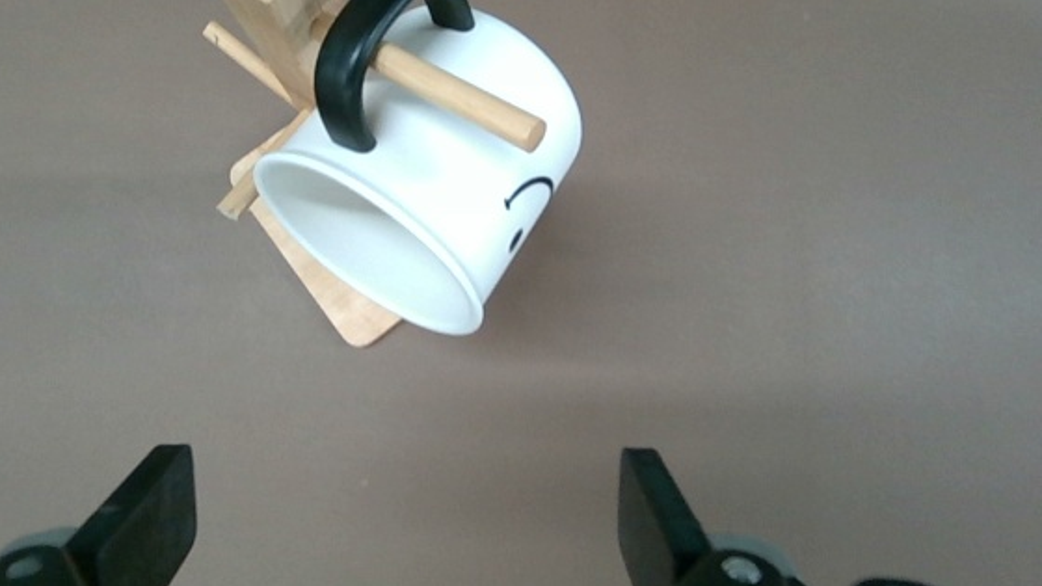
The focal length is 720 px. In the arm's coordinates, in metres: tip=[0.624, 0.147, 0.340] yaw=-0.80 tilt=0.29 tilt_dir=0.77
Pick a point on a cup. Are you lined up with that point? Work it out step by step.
Cup: at (419, 211)
Spot straight below the gripper: (442, 402)
Gap right in the picture: about 0.001 m
Gap up in the picture: about 0.073 m
Picture right, in the arm's axes = (cos(yaw), sin(yaw)) = (cos(-0.80), sin(-0.80)) = (0.697, -0.717)
Picture up, in the arm's axes = (-sin(yaw), cos(yaw)) = (0.717, 0.697)
Move = gap right * picture right + gap up * picture up = 0.001 * (0.697, -0.717) + 0.073 * (0.717, 0.697) = (0.053, 0.050) m
Target = tip + move = (0.624, 0.147) + (0.053, 0.050) = (0.677, 0.197) m
Distance to move = sqrt(0.053^2 + 0.050^2) = 0.073 m
Lined up (within 0.02 m)? 0.073 >= 0.02, so no
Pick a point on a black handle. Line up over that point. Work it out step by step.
Black handle: at (378, 2)
Spot straight below the gripper: (442, 402)
Gap right in the picture: about -0.008 m
Gap up in the picture: about 0.129 m
Picture right, in the arm's axes = (cos(yaw), sin(yaw)) = (cos(-0.80), sin(-0.80)) = (0.697, -0.717)
Picture up, in the arm's axes = (-sin(yaw), cos(yaw)) = (0.717, 0.697)
Move = gap right * picture right + gap up * picture up = -0.008 * (0.697, -0.717) + 0.129 * (0.717, 0.697) = (0.087, 0.096) m
Target = tip + move = (0.624, 0.147) + (0.087, 0.096) = (0.711, 0.243) m
Distance to move = sqrt(0.087^2 + 0.096^2) = 0.130 m
Lined up before the move (within 0.02 m)? 0.130 >= 0.02, so no
